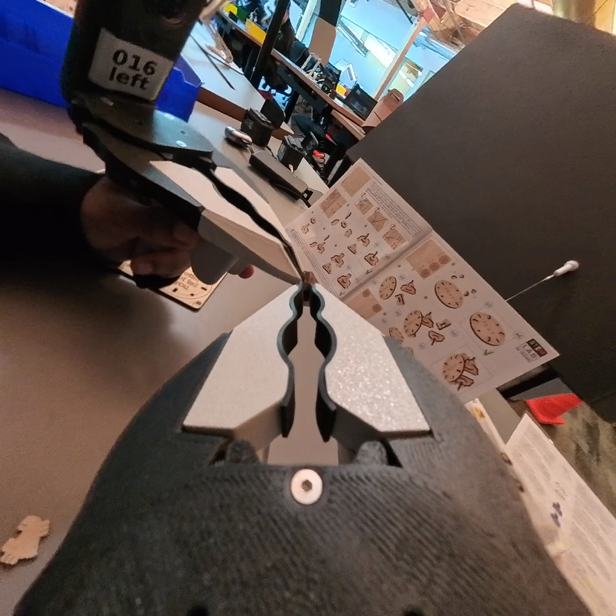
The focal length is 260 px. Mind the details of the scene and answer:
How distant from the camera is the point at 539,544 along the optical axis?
0.046m

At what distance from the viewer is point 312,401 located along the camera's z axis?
26.1 centimetres

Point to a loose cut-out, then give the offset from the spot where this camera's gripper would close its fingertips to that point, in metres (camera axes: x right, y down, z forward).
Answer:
(23,540), offset (-0.135, 0.125, -0.030)

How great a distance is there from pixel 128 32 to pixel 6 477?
0.240 m

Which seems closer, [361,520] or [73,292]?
[361,520]

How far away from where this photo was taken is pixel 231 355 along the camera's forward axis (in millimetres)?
85

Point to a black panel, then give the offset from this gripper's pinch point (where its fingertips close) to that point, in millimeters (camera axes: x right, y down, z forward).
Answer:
(500,150), offset (240, -182, 170)

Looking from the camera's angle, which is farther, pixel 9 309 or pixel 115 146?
pixel 9 309

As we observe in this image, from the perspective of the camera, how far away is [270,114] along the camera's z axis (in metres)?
0.671

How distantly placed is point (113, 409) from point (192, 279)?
0.142 metres

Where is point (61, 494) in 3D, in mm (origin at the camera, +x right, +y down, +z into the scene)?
(-133, 100, 139)

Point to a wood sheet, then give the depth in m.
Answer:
(190, 290), 0.267 m

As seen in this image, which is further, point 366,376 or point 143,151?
point 143,151

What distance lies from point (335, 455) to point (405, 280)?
216 mm

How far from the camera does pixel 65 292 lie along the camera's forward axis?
0.205 m

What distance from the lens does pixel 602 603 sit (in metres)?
0.287

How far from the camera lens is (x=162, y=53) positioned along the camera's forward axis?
152 millimetres

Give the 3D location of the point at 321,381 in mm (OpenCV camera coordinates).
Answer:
(4, 22, 77)

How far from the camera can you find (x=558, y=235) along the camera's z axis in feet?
0.907

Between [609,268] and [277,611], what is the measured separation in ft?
1.237
